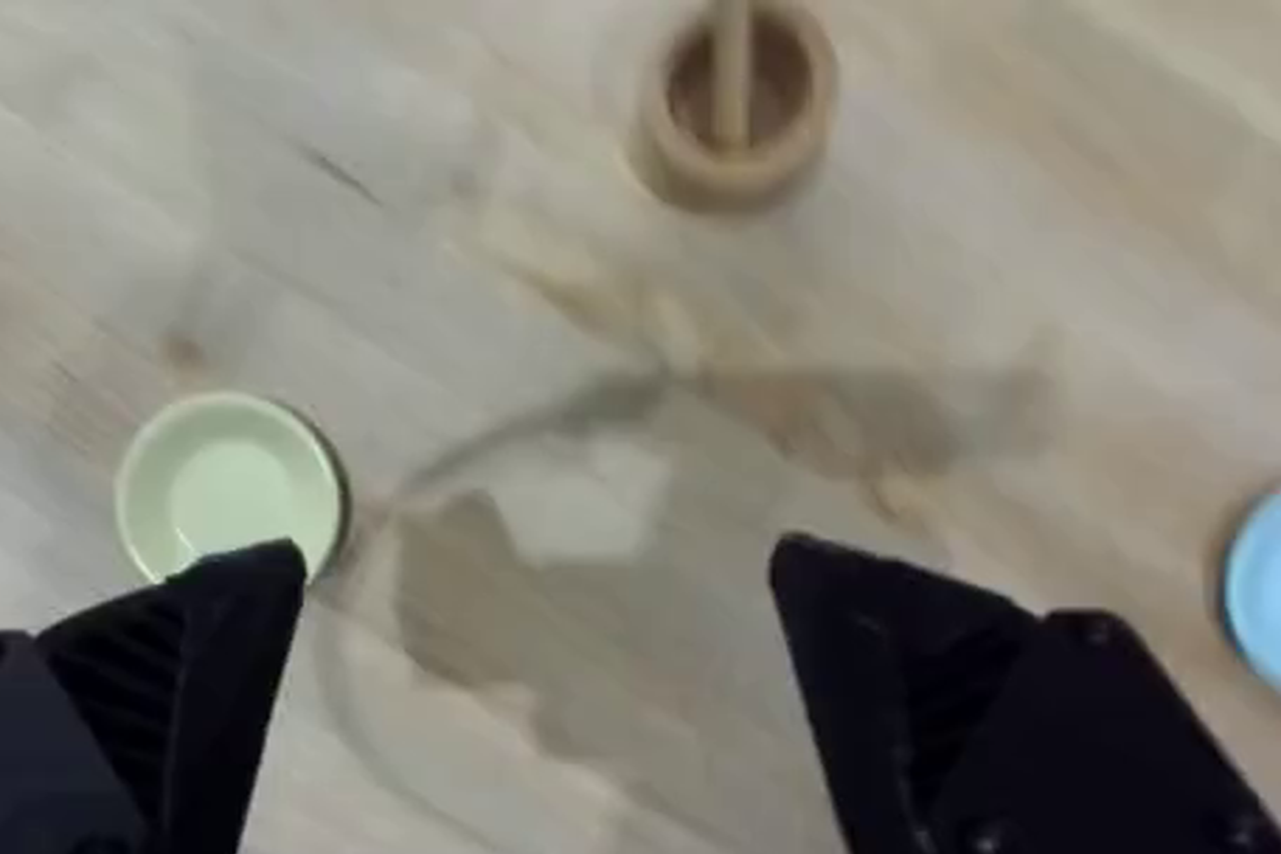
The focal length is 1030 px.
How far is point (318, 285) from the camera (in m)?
0.367
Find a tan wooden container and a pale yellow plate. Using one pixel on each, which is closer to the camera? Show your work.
Tan wooden container: at (737, 113), depth ≈ 30.9 cm
Pale yellow plate: at (228, 487), depth ≈ 36.9 cm
Depths: 30.9 < 36.9
Closer to the camera: tan wooden container
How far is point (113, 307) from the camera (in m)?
0.370
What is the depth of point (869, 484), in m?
0.365
